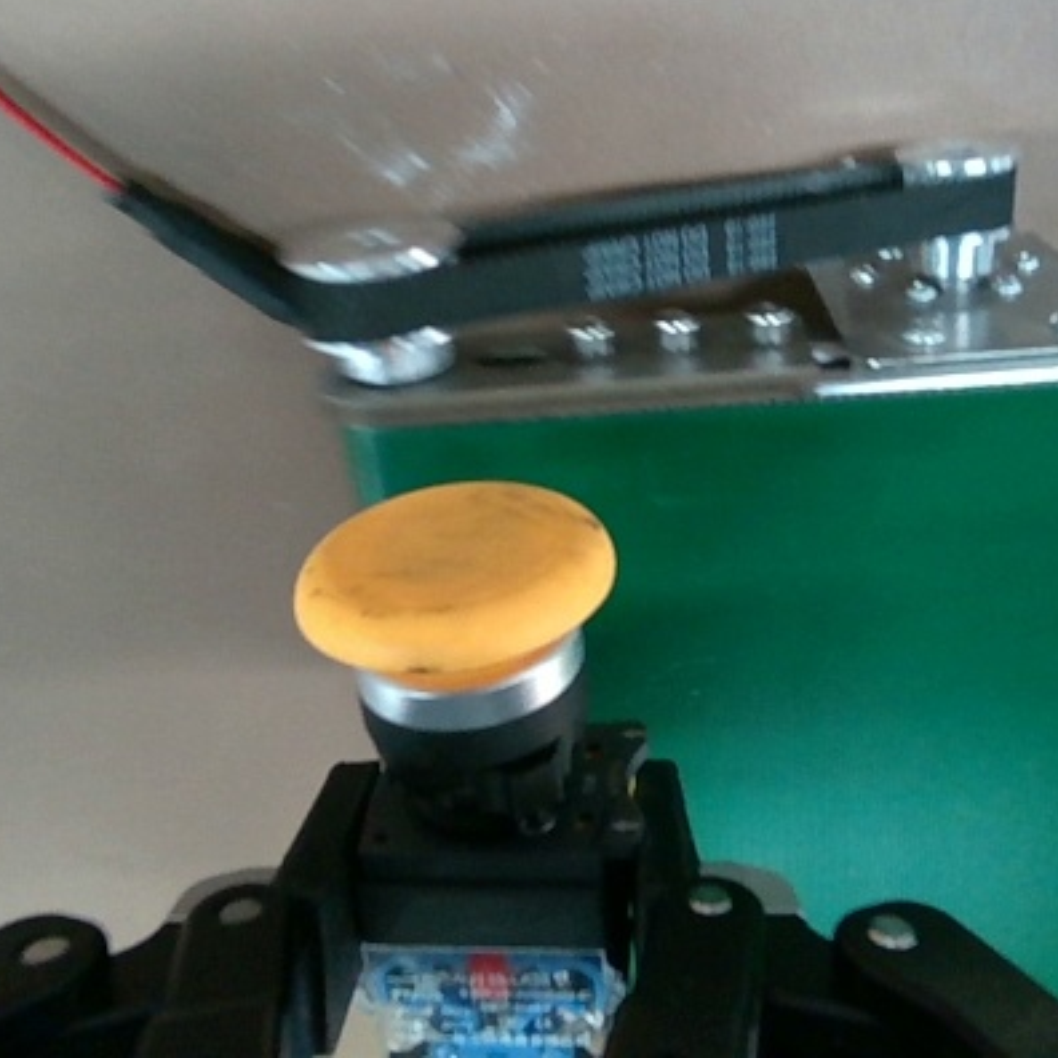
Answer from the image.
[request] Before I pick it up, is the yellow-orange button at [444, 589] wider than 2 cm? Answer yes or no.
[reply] yes
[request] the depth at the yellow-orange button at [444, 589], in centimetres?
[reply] approx. 11.8 cm
